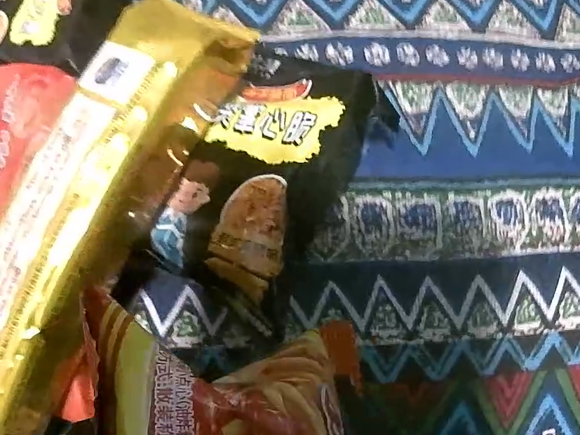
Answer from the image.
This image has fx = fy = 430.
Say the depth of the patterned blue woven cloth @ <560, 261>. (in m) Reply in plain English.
Relative to the camera, the patterned blue woven cloth @ <560, 261> sits at a depth of 0.128 meters.
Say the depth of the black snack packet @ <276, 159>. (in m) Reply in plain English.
Relative to the camera, the black snack packet @ <276, 159> sits at a depth of 0.125 meters.
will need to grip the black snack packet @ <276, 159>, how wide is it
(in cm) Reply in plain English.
The true width of the black snack packet @ <276, 159> is 4.6 centimeters.
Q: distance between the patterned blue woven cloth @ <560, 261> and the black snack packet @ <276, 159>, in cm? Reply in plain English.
Going straight from the patterned blue woven cloth @ <560, 261> to the black snack packet @ <276, 159> covers 11.3 centimeters.
